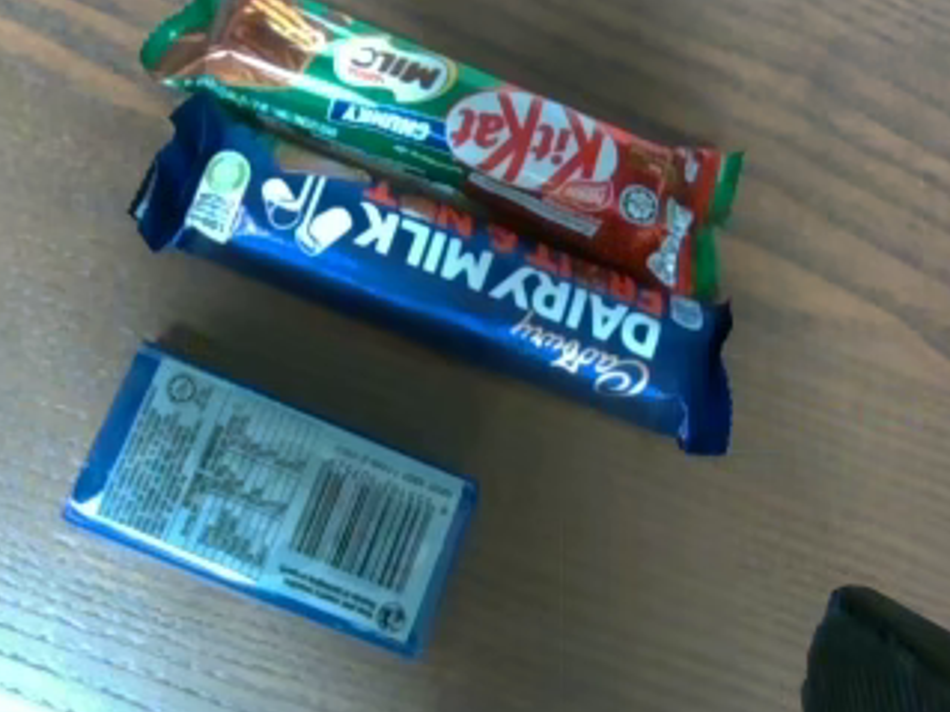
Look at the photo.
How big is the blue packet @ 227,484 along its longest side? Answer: 7.6 centimeters
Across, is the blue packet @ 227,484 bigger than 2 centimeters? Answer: yes
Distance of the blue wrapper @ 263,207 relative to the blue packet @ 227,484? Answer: 6.0 centimeters
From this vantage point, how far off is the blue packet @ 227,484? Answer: 19.4 centimeters
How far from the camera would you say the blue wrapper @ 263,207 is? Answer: 21.2 centimeters
